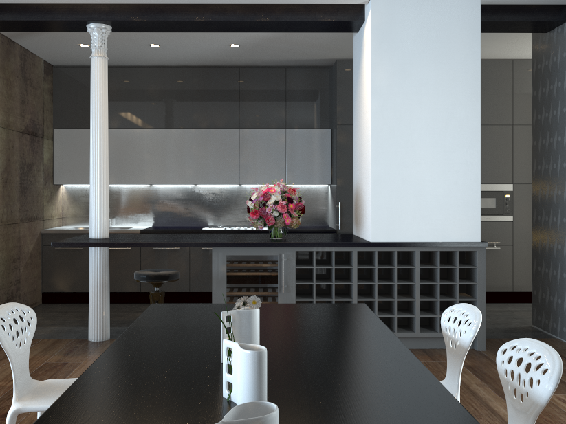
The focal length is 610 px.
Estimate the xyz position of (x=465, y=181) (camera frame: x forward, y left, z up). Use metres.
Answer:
(5.23, -1.55, 0.26)

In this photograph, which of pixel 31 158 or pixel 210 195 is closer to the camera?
pixel 31 158

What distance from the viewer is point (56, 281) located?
7.36 meters

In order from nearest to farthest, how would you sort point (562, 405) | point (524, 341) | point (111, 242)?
point (524, 341)
point (562, 405)
point (111, 242)

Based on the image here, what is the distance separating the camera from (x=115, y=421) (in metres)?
1.65

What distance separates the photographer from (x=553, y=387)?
1.92 m

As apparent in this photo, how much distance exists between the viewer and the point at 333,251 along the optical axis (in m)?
5.24

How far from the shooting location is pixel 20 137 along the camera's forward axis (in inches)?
263

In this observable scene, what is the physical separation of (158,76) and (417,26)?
3.76m

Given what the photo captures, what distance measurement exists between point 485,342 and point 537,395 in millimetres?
3826

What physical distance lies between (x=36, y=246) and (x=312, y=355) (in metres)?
5.73

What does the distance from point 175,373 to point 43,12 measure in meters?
4.36

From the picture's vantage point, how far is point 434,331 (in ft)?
17.5

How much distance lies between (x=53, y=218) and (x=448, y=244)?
506 cm

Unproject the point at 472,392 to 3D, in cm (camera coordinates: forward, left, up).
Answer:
(420, -128, -122)

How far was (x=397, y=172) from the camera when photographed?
520cm

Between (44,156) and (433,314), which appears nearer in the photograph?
(433,314)

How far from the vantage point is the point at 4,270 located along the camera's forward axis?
627 centimetres

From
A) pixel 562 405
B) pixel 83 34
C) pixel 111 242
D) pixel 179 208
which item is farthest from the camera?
pixel 179 208

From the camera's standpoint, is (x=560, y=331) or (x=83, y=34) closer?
(x=560, y=331)

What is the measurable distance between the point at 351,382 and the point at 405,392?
0.59 feet

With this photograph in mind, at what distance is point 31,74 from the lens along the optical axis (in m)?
6.97

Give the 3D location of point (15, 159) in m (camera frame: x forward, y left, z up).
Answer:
(6.53, 2.91, 0.57)
